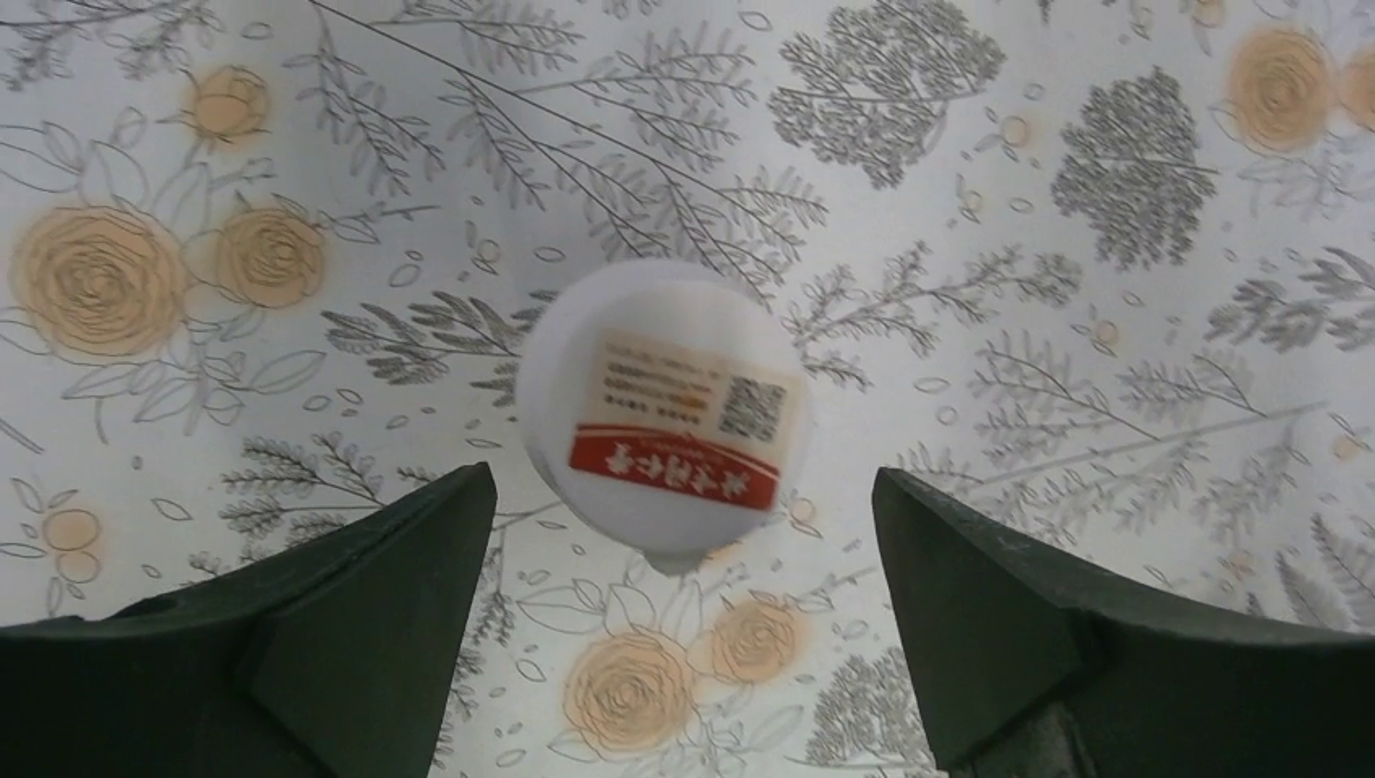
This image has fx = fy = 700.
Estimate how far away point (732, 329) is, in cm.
9.8
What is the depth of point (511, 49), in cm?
18.9
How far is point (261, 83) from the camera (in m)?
0.18
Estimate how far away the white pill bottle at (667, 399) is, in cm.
9.8
